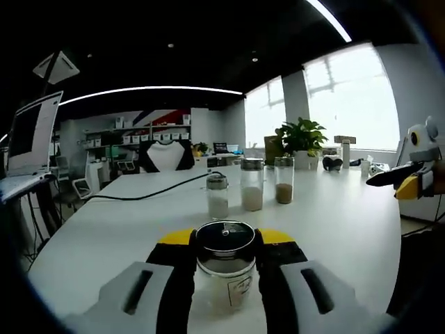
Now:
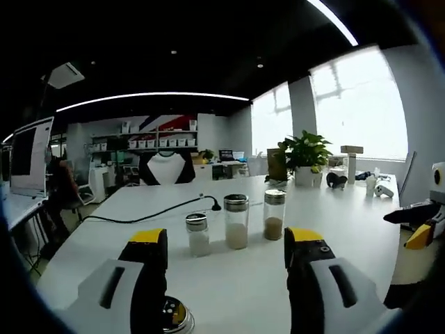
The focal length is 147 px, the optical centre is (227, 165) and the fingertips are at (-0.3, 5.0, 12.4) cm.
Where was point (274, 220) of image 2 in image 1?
[284, 185]
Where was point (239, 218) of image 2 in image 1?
[254, 181]
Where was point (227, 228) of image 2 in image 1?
[242, 192]
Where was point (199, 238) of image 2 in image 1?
[219, 199]
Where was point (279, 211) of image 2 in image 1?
[289, 175]
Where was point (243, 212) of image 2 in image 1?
[258, 172]
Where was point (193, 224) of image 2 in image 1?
[215, 181]
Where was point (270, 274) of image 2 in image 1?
[289, 230]
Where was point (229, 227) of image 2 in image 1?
[244, 191]
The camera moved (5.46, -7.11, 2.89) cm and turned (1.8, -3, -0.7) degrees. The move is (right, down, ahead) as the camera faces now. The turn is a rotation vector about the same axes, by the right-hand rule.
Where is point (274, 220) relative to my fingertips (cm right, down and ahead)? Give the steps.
In image 1: (284, 185)
Lens distortion: too large to triangulate
Depth: about 31.6 cm
Right of the camera: about 11.1 cm
Down from the camera: about 12.9 cm
From the fingertips = (right, down, depth) - fingertips = (11.1, 12.9, 31.6) - (-0.3, 5.0, 12.4) = (11.4, 7.9, 19.2) cm
Between the fingers? no
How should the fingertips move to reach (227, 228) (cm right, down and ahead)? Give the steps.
In image 1: (242, 192)
Lens distortion: too large to triangulate
Depth: about 30.1 cm
Right of the camera: about -0.1 cm
Down from the camera: about 13.8 cm
From the fingertips = (right, down, depth) - fingertips = (-0.1, 13.8, 30.1) - (-0.3, 5.0, 12.4) = (0.2, 8.8, 17.7) cm
Between the fingers? no
